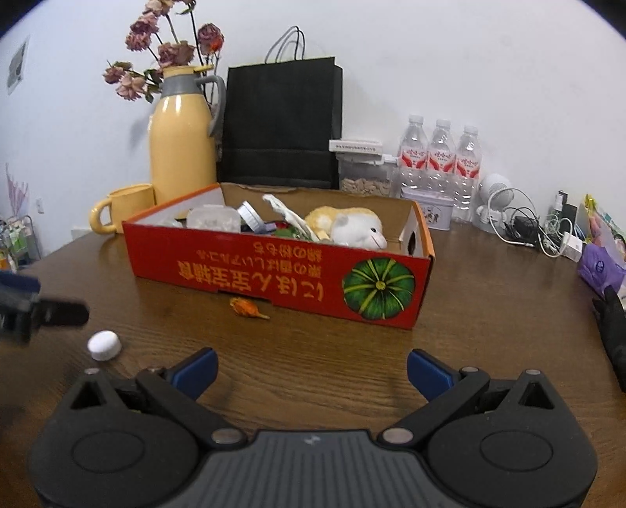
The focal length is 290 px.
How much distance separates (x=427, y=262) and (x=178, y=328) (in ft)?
0.708

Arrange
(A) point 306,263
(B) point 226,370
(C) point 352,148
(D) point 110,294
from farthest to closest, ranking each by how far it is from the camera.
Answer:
(C) point 352,148
(D) point 110,294
(A) point 306,263
(B) point 226,370

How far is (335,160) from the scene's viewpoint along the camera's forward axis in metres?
0.550

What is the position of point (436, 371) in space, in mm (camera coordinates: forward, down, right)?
(105, 36, 49)

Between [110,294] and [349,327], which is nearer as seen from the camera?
[349,327]

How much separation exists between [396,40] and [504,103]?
28.8cm

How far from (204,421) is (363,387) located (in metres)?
0.149

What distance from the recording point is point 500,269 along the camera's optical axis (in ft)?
1.251

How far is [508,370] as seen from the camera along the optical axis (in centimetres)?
19.9

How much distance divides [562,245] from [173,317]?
73.8 cm

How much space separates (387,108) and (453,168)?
0.656 feet

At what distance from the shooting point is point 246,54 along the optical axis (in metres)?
0.563

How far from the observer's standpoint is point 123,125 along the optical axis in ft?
2.392

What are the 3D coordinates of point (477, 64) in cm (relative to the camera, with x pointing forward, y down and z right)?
(44.5, -49.9, 37.7)

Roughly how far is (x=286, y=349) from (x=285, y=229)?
11.3cm

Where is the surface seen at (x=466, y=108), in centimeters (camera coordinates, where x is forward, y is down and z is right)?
(50.8, -39.6, 34.8)

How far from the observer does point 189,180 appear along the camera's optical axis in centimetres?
49.7

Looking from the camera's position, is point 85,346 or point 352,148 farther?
point 352,148

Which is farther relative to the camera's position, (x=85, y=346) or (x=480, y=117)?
(x=480, y=117)

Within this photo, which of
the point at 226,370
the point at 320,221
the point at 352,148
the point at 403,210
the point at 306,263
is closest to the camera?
the point at 226,370

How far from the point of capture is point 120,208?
43.6cm

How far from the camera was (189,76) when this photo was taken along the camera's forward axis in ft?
1.379

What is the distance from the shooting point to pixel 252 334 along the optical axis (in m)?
0.236
